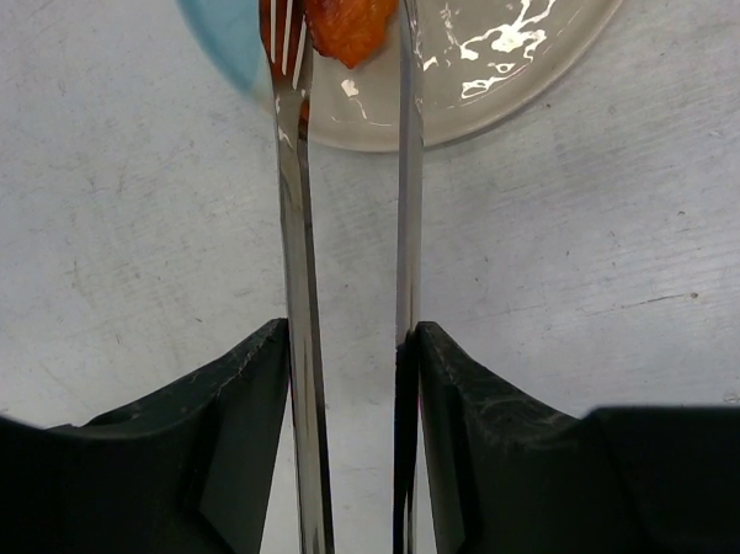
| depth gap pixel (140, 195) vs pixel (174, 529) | 20 cm |
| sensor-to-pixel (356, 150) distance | 21 cm |
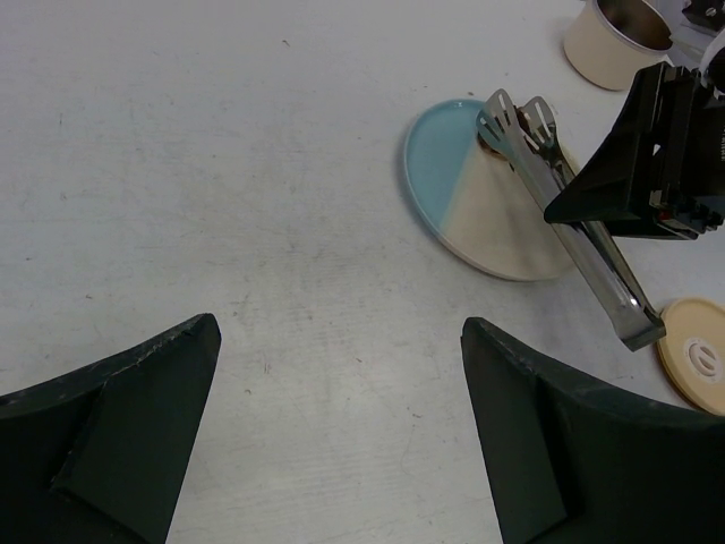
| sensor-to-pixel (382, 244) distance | 37 cm |
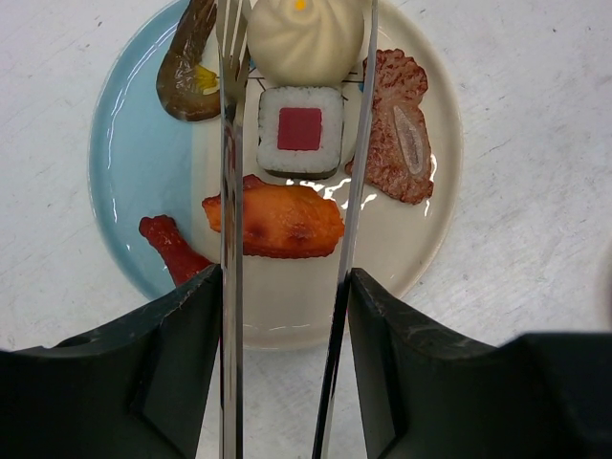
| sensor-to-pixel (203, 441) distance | 23 cm |
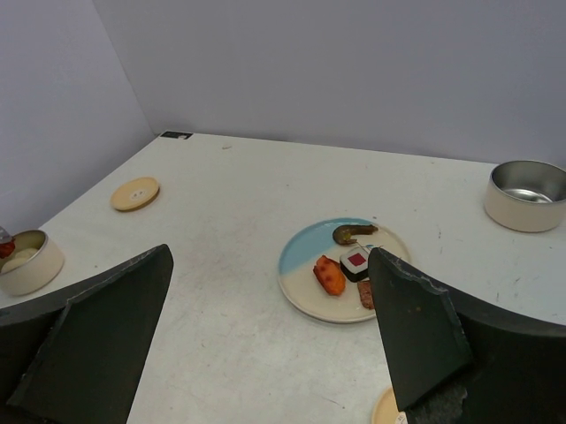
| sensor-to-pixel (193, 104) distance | 96 cm |
